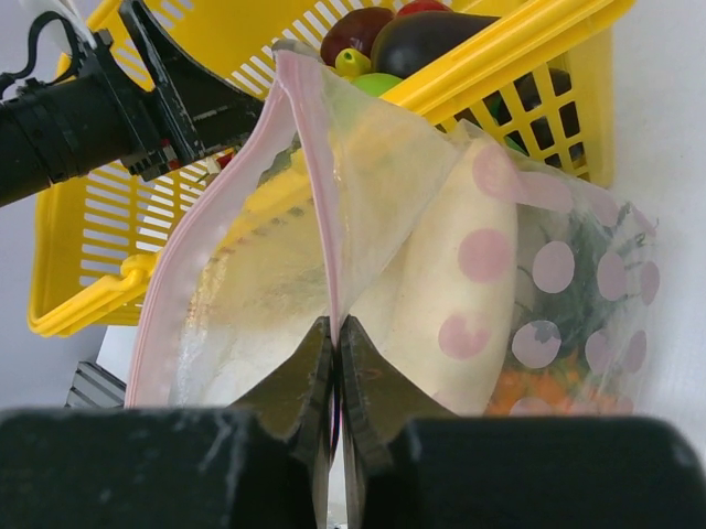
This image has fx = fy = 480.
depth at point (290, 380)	0.093 meters
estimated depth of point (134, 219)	0.494 meters
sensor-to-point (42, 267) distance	0.402 meters
